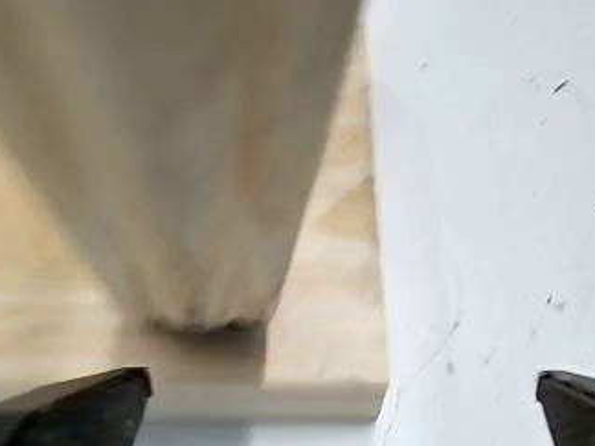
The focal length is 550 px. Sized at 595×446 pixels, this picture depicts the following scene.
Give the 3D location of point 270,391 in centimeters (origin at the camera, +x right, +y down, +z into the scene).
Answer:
(-0.7, 4.4, 14.0)

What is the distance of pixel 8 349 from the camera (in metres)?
0.137

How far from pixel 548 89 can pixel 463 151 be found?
2.04 inches

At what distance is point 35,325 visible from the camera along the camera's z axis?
5.50 inches

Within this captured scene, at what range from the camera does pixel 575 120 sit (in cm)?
22.4

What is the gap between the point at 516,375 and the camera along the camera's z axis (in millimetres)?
160

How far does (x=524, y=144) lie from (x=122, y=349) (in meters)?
0.163

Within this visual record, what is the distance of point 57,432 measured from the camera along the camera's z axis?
0.070 m

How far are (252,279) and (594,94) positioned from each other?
18.4 centimetres

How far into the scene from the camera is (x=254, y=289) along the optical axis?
122 mm

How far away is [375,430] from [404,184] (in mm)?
90

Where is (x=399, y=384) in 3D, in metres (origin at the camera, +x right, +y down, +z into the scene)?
(0.030, 0.047, 0.156)

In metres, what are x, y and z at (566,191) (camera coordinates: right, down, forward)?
(0.098, -0.011, 0.203)

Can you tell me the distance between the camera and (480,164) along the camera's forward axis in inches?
8.19

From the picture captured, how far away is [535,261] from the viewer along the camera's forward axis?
0.185 m

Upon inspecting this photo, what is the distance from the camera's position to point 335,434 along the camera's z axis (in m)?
0.146
